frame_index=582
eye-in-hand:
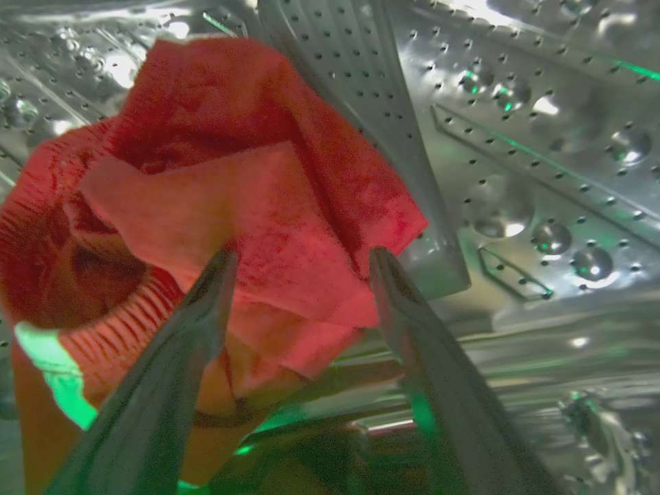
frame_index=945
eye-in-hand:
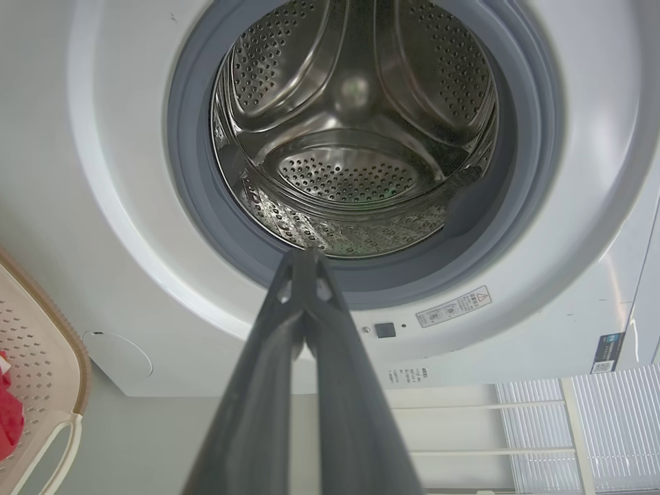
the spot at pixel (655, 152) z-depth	10.4 inches
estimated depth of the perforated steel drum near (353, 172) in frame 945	28.8 inches
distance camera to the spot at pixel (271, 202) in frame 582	4.6 inches
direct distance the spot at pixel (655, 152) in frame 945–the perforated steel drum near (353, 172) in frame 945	20.4 inches
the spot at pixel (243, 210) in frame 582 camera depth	4.5 inches
